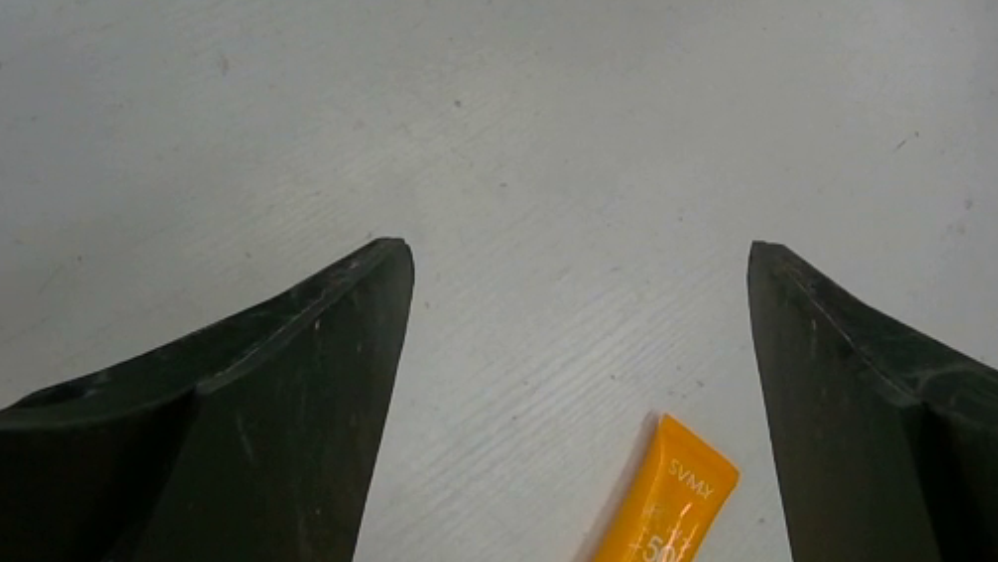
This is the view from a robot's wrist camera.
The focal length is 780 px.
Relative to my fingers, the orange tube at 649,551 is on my right.
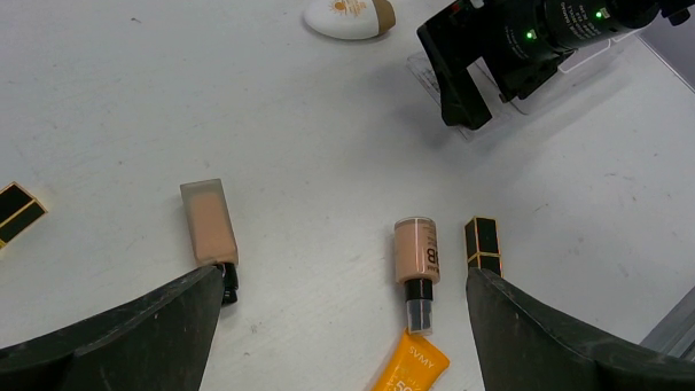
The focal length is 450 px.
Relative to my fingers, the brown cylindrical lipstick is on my right.
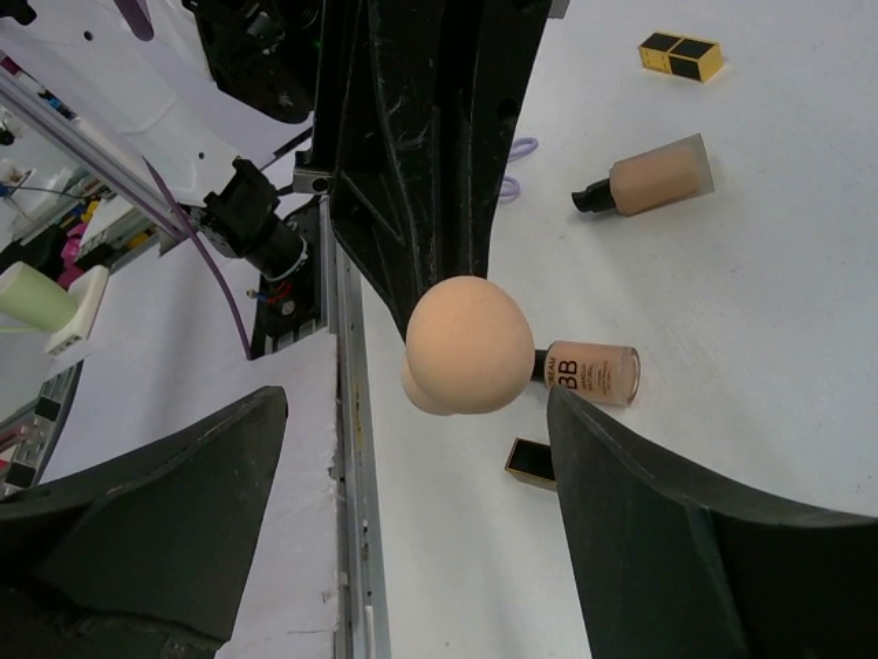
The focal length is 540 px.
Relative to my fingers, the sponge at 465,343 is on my right.
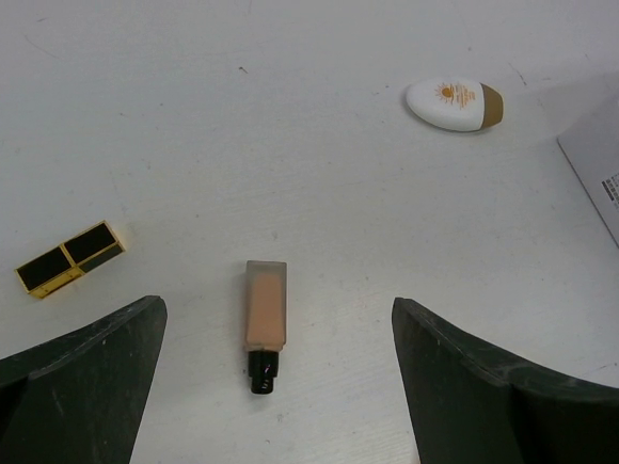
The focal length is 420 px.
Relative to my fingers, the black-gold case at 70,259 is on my left.
